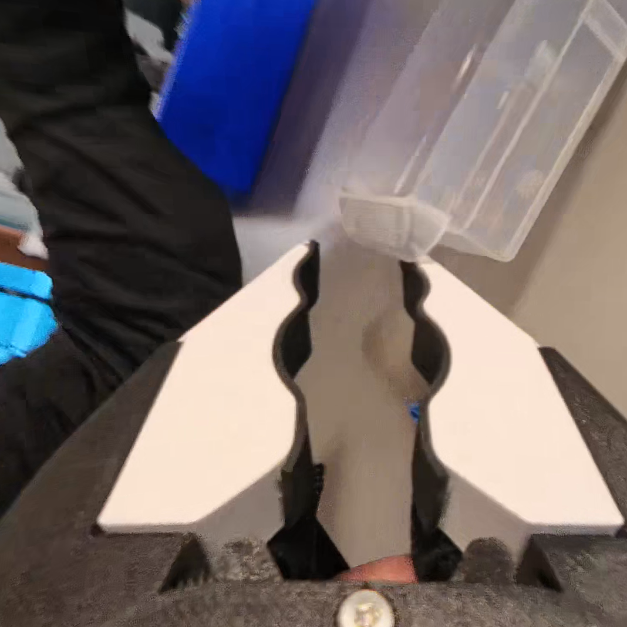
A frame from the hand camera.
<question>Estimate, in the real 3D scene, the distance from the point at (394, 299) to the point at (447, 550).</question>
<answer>10.2 cm</answer>
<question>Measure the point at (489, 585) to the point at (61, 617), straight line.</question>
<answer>4.9 cm</answer>
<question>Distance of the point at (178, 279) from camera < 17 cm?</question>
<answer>no</answer>
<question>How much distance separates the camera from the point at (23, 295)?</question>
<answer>522.8 cm</answer>
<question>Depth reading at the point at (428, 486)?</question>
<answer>7.3 cm</answer>
